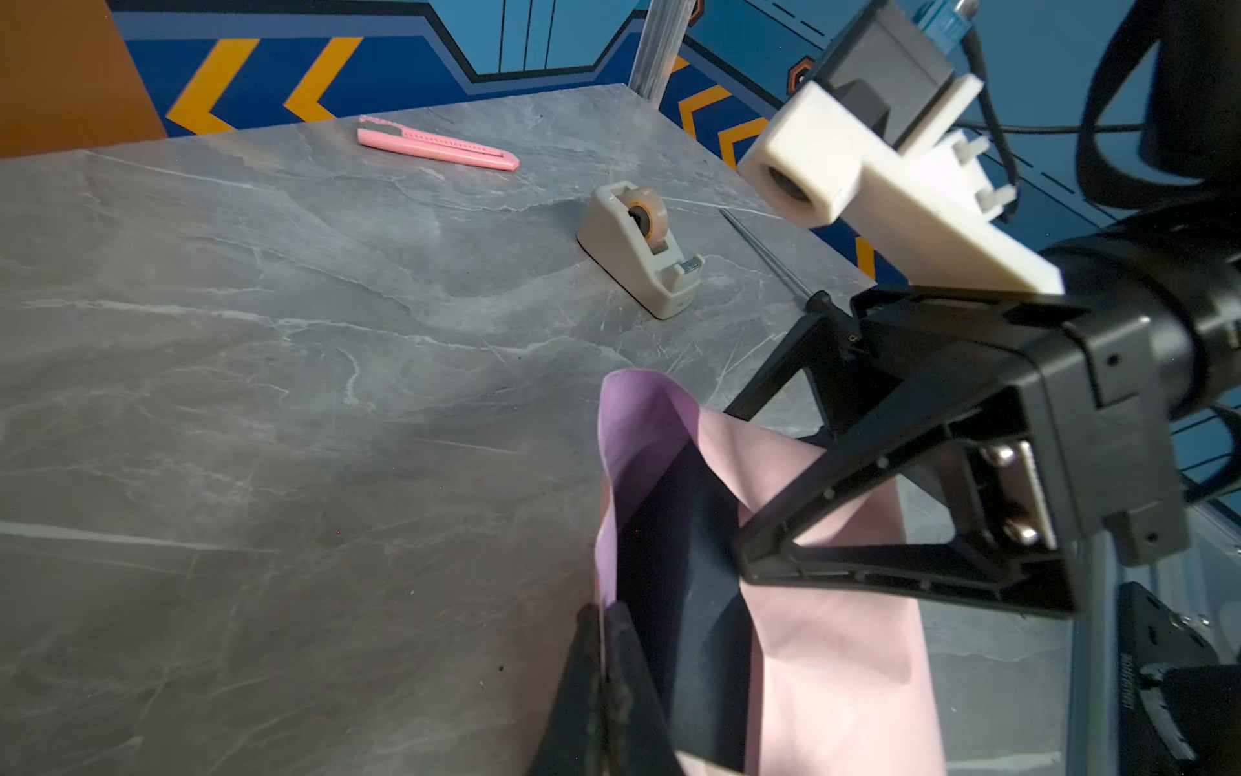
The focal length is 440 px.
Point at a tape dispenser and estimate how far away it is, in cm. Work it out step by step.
Location: (639, 268)
Opposite edges: (591, 194), (695, 294)
Apparent size = sqrt((695 - 591)^2 + (294 - 194)^2) = 144 px
Physical size: about 12.0 cm
Distance = focal length * physical size / apparent size = 440 * 12.0 / 144 = 36.7 cm
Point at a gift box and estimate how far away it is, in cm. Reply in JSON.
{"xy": [692, 604], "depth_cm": 13.1}
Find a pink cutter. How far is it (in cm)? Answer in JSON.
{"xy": [438, 145], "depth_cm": 40.7}
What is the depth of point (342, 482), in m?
0.234
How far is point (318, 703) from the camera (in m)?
0.184
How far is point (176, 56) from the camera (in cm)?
32.2
